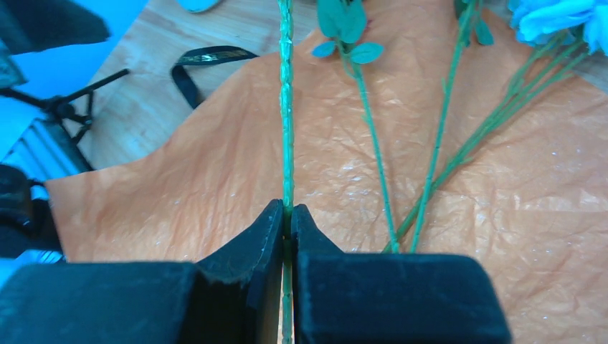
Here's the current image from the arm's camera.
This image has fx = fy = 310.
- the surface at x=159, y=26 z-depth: 20 inches
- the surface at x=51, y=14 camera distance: 8 inches
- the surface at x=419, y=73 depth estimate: 12 inches
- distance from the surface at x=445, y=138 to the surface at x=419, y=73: 3 inches
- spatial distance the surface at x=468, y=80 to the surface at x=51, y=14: 13 inches
